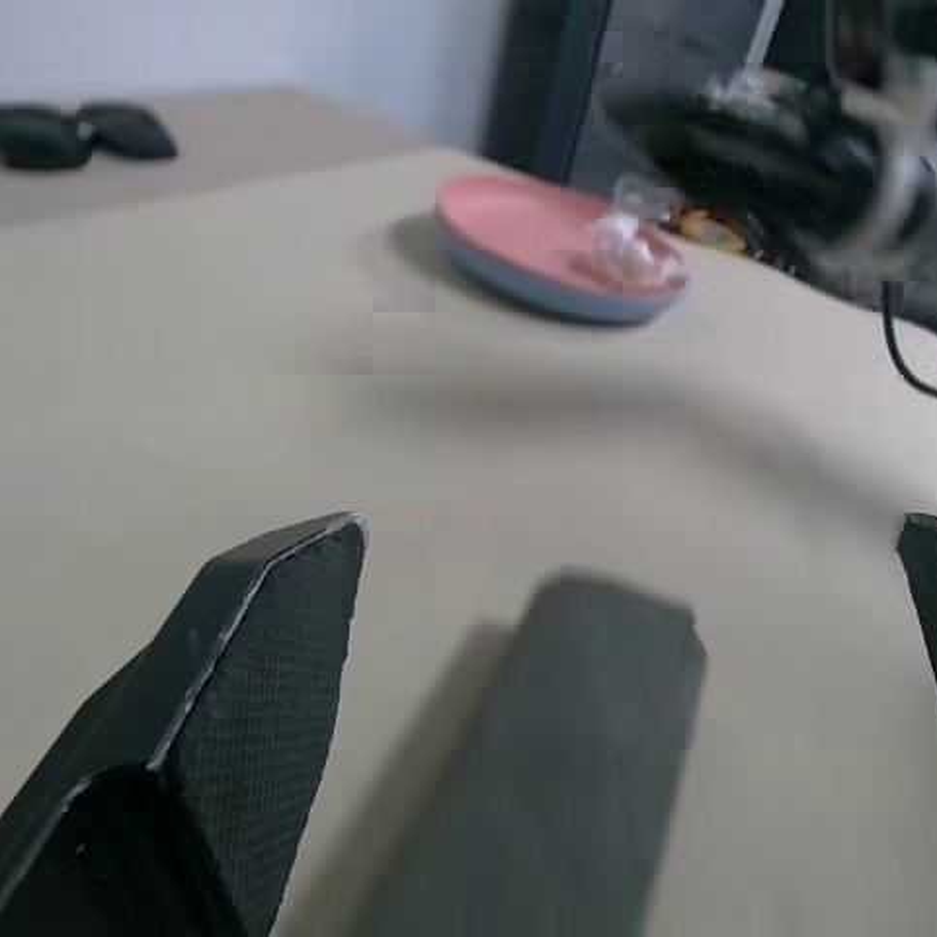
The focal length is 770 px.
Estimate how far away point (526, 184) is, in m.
0.636
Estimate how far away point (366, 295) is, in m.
0.455
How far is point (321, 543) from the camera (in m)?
0.088
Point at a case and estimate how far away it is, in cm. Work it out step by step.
Position in the image: (563, 760)
Opposite edges: (464, 740), (663, 847)
Apparent span = √((663 − 464)² + (847 − 740)²) = 226 px
Real span ≈ 5.5 cm
Depth = focal length × real span / apparent span = 770 × 5.5 / 226 = 18.7 cm
